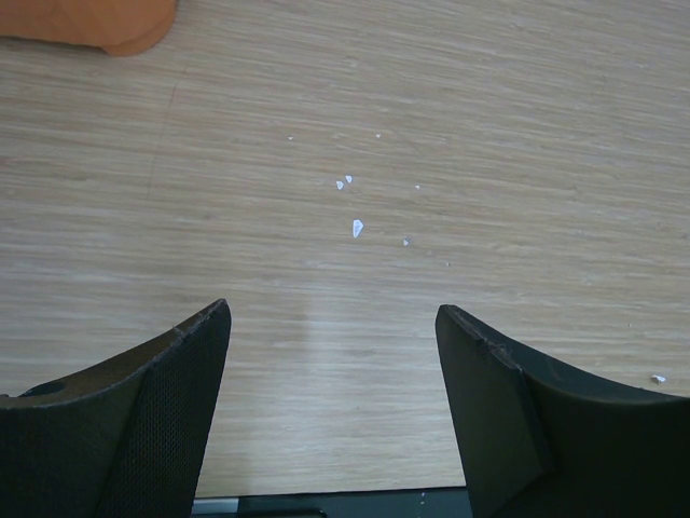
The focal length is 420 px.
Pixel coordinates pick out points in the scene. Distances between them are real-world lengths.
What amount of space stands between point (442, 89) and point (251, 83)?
0.598 ft

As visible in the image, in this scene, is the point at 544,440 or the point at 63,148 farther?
the point at 63,148

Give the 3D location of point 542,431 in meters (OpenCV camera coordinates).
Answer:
(0.035, 0.031, 0.075)

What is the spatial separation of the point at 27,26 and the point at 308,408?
35.0 centimetres

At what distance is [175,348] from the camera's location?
10.1cm

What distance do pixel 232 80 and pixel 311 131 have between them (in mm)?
81

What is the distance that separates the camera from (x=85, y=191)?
332 millimetres

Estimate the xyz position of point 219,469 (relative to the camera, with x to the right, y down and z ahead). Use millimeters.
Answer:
(-99, 163, 329)

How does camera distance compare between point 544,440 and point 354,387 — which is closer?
point 544,440

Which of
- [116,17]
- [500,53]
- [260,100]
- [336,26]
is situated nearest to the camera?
[116,17]

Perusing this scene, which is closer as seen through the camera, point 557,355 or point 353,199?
point 353,199

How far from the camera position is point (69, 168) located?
1.087ft

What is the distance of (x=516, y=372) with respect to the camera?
0.087 meters

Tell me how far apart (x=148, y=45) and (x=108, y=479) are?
14.69 inches

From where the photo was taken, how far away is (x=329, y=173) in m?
0.377

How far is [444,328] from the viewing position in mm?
139

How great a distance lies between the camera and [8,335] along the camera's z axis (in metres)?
0.310

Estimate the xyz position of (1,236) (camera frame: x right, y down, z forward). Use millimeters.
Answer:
(-260, -18, 316)

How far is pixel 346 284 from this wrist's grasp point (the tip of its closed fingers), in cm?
21.9

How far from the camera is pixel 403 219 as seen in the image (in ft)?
1.269

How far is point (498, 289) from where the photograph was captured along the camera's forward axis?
1.309 feet

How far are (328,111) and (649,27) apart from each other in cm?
39.8

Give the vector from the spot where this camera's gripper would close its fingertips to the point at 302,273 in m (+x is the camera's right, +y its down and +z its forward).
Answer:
(-0.034, -0.008, 0.212)

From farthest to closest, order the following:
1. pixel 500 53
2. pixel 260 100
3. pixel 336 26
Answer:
pixel 500 53
pixel 336 26
pixel 260 100

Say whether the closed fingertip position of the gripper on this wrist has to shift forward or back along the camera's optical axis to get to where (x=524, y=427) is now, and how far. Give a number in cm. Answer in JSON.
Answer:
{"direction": "back", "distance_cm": 6.7}

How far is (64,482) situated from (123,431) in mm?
14

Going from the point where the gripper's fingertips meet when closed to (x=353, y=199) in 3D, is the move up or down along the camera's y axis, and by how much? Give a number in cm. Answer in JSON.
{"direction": "up", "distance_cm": 7.4}
